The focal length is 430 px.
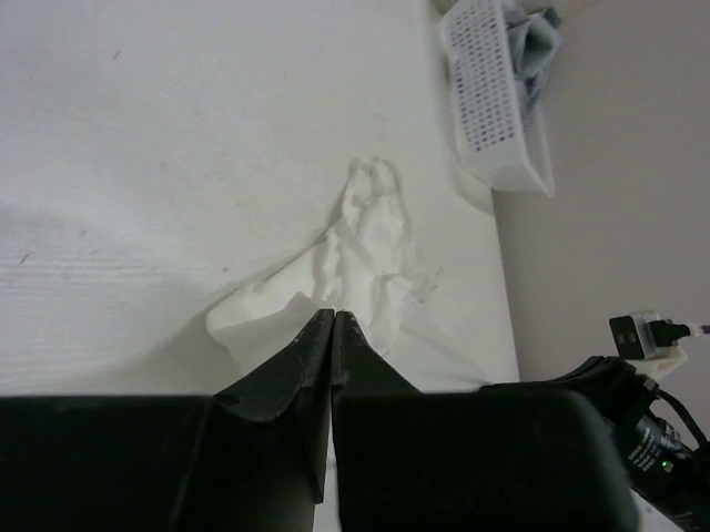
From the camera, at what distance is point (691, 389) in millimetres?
660

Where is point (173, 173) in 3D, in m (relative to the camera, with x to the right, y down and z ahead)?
(-0.105, -0.060, 0.261)

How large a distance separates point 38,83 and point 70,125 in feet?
0.071

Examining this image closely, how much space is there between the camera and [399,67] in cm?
56.3

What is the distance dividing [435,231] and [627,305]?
412 mm

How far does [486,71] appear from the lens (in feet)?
2.173

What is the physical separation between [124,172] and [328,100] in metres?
0.234

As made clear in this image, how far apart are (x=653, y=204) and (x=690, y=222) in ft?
0.192

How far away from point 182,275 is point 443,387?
364 millimetres

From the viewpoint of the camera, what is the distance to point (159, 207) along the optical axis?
249 mm

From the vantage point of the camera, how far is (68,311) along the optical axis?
0.662 feet

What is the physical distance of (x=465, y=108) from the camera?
691 mm

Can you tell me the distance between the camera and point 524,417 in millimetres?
33

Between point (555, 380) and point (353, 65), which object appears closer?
point (555, 380)

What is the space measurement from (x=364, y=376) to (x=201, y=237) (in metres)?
0.209

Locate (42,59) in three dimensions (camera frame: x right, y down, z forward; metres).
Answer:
(-0.149, -0.105, 0.210)

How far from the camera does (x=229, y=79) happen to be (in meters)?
0.310

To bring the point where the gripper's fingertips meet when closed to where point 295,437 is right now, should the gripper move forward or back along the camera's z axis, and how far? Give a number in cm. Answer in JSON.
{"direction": "back", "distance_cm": 9.8}

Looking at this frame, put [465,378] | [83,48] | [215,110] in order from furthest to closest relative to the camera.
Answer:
[465,378]
[215,110]
[83,48]

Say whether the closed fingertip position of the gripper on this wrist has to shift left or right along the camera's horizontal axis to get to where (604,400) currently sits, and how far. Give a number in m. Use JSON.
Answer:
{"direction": "right", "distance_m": 0.216}

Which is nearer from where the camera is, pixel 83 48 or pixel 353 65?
pixel 83 48

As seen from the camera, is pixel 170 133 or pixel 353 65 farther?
pixel 353 65

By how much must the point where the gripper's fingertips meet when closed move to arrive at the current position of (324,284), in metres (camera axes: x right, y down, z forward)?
(-0.013, -0.007, 0.196)

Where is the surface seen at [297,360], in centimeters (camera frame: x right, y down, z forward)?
(-1.1, 2.0, 9.7)

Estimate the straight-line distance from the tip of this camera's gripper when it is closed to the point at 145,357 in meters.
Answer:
0.132

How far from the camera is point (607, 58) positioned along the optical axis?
77.0cm

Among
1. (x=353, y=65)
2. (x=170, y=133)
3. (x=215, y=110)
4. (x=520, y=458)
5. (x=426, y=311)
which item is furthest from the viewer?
(x=426, y=311)
